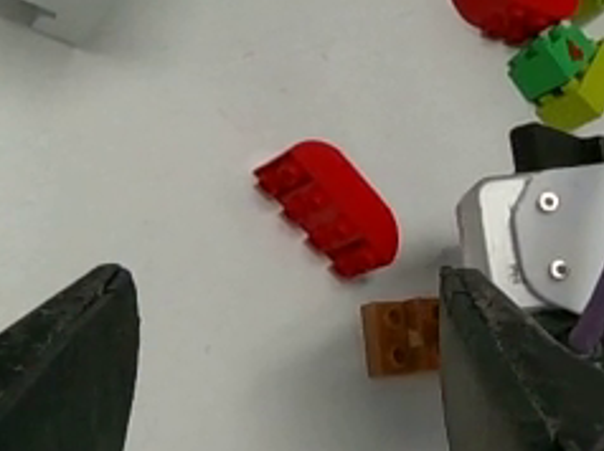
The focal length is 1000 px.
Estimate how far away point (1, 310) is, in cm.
35.0
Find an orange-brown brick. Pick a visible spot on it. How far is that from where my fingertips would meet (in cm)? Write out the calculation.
Where the fingertips would meet: pixel (285, 289), depth ≈ 14.9 cm
Orange-brown brick: pixel (399, 330), depth ≈ 42.6 cm
Ahead = object depth - fingertip depth = 42.6 - 14.9 = 27.7 cm
Right of the fingertips ≈ 3.9 cm
Down from the fingertips ≈ 4.9 cm
Total distance = √(ahead² + right² + down²) = √(27.7² + 3.9² + 4.9²) = 28.4 cm
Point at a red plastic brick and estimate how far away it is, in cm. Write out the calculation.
Pixel: (348, 224)
Edge pixels: (284, 153), (387, 265)
Span in pixels = √((387 - 284)² + (265 - 153)²) = 152 px
Actual span ≈ 6.3 cm
Depth = focal length × actual span / span in pixels = 1000 × 6.3 / 152 = 41.4 cm
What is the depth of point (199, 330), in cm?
38.9
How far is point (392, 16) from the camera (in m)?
0.49
